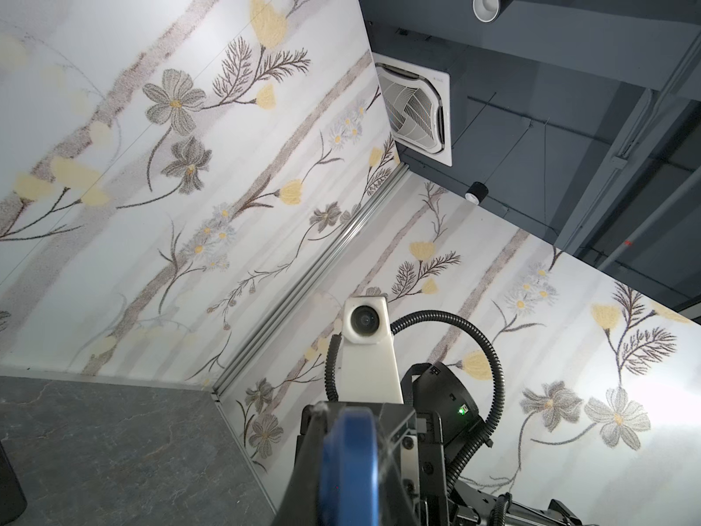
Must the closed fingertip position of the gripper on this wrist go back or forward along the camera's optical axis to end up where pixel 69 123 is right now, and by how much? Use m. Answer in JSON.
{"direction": "forward", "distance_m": 0.329}

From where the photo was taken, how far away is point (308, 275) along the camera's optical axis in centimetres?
100.2

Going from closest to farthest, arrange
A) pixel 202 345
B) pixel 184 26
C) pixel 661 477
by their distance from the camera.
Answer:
pixel 184 26 → pixel 661 477 → pixel 202 345

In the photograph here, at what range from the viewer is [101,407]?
0.566 metres

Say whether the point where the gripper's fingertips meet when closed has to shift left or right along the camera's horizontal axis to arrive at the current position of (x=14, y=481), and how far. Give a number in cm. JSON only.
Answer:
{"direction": "left", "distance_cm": 43.5}

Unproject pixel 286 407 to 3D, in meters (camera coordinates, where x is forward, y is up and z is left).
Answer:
(0.875, -0.402, 0.189)

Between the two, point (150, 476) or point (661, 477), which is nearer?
point (150, 476)

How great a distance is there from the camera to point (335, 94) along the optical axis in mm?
735

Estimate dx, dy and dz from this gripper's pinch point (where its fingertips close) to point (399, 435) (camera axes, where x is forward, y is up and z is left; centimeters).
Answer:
(7.4, -4.2, -3.0)

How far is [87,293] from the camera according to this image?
0.556m

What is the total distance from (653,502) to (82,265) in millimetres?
1167

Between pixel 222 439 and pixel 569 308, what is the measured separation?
0.939 metres

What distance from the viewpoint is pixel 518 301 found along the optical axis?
2.598 ft

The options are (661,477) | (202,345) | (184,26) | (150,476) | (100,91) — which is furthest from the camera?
(202,345)

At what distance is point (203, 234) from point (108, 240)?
0.574ft

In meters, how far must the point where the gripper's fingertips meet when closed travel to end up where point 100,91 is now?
0.578

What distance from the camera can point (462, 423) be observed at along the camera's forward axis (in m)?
0.259

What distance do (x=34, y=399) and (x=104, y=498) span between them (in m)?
0.196

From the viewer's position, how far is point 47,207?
453mm

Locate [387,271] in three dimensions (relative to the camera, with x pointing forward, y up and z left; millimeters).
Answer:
(940, -26, -120)

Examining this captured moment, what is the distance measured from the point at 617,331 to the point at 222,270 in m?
0.977

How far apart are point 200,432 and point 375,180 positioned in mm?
855

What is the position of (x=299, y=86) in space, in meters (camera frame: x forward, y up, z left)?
(0.653, 0.371, 0.115)

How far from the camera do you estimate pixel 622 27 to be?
154.7cm

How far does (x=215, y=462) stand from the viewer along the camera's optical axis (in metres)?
0.677

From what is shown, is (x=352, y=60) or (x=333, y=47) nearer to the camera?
(x=333, y=47)

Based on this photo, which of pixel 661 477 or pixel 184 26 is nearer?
pixel 184 26
